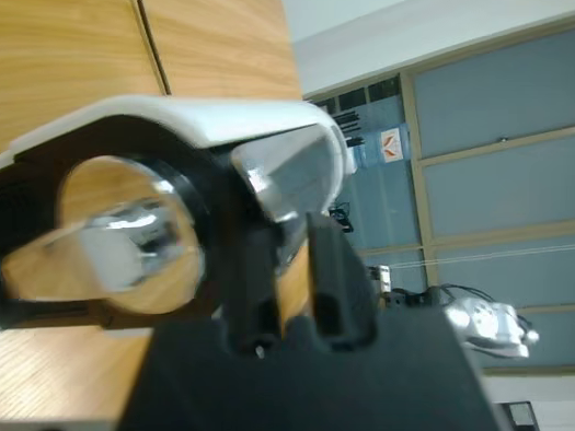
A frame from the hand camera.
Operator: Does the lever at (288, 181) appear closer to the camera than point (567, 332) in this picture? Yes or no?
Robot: yes
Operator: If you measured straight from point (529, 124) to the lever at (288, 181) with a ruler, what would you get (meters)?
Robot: ~2.262 m
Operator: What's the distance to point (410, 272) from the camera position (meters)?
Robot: ~2.309 m
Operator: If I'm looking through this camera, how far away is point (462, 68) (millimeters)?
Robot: ~1897 mm
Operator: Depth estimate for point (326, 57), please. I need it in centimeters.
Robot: ~186.3 cm
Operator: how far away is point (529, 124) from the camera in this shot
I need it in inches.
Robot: ~73.9 in
